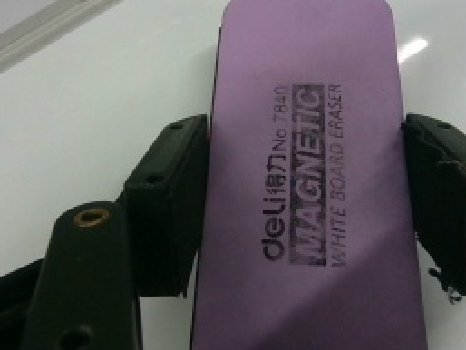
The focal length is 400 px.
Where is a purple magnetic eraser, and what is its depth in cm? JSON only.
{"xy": [309, 281], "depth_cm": 7.9}
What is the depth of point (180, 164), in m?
0.076
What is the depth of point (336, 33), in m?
0.101
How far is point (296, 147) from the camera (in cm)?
9.0
